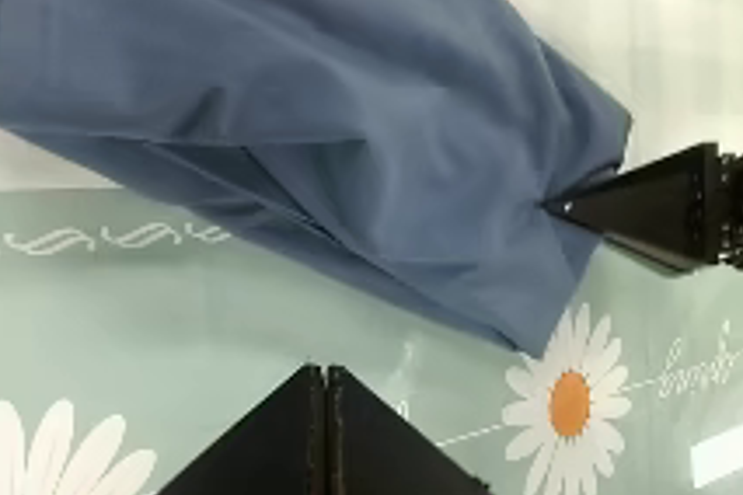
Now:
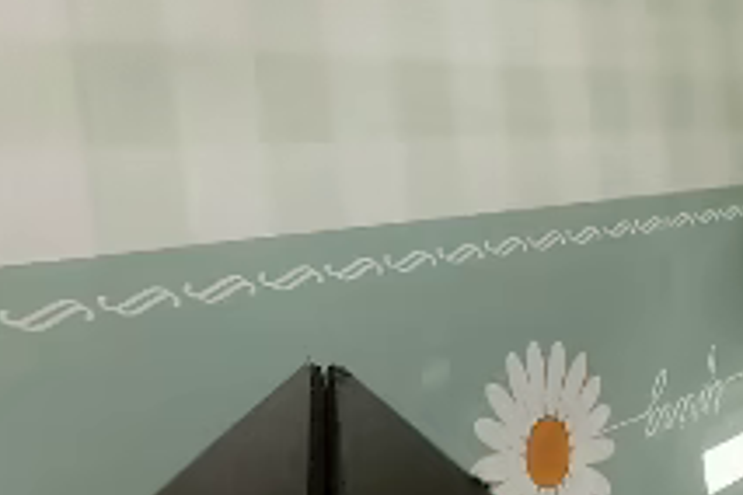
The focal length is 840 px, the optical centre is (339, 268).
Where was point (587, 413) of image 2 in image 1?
[608, 371]
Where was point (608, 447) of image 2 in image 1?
[624, 406]
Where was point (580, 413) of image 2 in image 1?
[601, 370]
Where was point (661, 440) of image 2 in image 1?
[672, 404]
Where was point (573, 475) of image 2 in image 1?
[591, 428]
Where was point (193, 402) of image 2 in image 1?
[263, 328]
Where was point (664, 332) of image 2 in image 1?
[682, 303]
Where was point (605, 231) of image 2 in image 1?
hidden
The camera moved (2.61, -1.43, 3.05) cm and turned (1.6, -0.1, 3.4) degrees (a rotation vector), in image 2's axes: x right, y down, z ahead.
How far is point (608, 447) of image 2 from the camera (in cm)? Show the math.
Same point in image 1: (624, 406)
Lens distortion: small
With the camera's turn undone = (624, 406) rotated by (-1.6, 0.1, -3.4) degrees = (635, 413)
Disparity in y = 413 − 447 = -34 px
Pixels from centre = 413 − 268 = 145 px
Depth = (focal length × move down − pixels from centre × move ahead) / disparity = (840 × (-1.43) − 145 × 3.05) / (-34) = (-1201.2 − 442.25) / (-34) = -1643.45 / (-34) = 48.3 cm
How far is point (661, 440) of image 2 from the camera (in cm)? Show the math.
Same point in image 1: (672, 404)
Lens distortion: small
With the camera's turn undone = (672, 404) rotated by (-1.6, 0.1, -3.4) degrees = (683, 408)
Disparity in y = 408 − 440 = -32 px
Pixels from centre = 408 − 268 = 140 px
Depth = (focal length × move down − pixels from centre × move ahead) / disparity = (840 × (-1.43) − 140 × 3.05) / (-32) = (-1201.2 − 427) / (-32) = -1628.2 / (-32) = 50.9 cm
